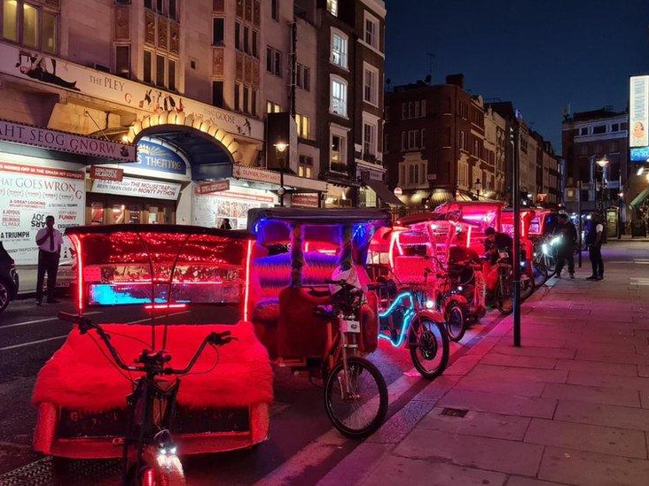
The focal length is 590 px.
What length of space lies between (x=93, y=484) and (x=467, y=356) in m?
5.62

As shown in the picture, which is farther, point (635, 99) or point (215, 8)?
point (635, 99)

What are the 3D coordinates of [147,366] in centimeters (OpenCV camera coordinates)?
(-93, 65, 310)

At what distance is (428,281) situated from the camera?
933 centimetres

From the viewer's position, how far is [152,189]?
23854mm

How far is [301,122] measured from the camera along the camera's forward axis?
3291 cm

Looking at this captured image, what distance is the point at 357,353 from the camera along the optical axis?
5.67 metres

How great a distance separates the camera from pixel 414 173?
5079 cm

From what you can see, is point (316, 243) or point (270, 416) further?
point (316, 243)

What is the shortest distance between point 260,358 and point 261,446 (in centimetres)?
105

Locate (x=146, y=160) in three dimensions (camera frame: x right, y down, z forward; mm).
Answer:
(-6930, -3215, 22917)

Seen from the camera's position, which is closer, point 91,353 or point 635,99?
point 91,353

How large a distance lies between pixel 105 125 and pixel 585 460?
20264 mm

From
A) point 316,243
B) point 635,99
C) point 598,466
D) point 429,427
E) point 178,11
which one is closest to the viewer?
point 598,466

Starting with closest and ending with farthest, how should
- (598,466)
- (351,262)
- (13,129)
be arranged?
(598,466)
(351,262)
(13,129)

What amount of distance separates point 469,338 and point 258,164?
20770 millimetres

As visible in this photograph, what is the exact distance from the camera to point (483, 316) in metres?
12.3

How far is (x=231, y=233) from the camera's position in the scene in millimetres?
4589

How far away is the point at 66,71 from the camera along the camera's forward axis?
62.2 ft

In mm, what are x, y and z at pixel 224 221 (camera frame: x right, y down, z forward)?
(-3443, -735, 20345)

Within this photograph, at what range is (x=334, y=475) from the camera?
4417mm

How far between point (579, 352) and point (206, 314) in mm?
6857

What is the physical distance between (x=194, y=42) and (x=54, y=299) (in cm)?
1453
